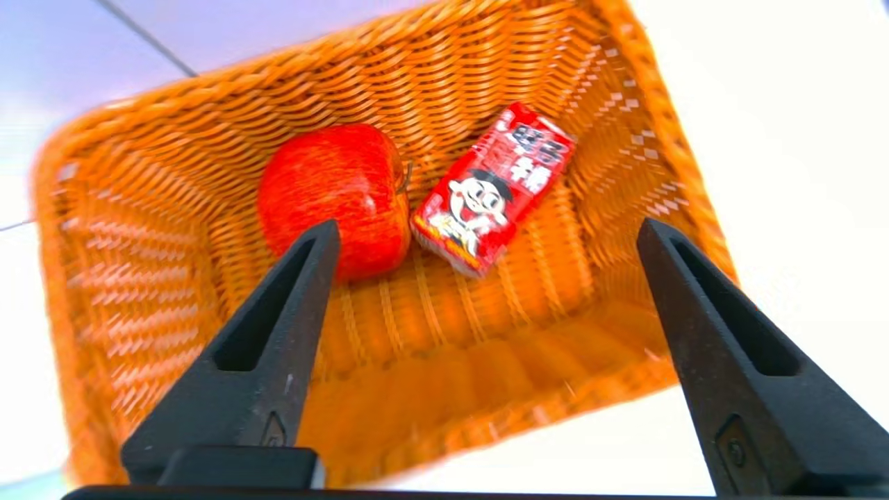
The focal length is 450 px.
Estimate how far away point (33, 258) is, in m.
0.304
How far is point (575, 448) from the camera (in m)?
0.261
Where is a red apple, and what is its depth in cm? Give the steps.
Position in the image: (335, 174)
Endpoints: (259, 213), (406, 195)
Apparent span = √((406 - 259)² + (213 - 195)²) = 148 px
Real span ≈ 7.5 cm
Distance from the camera = focal length · real span / apparent span = 450 · 7.5 / 148 = 22.8 cm
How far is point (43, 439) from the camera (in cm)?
28.4
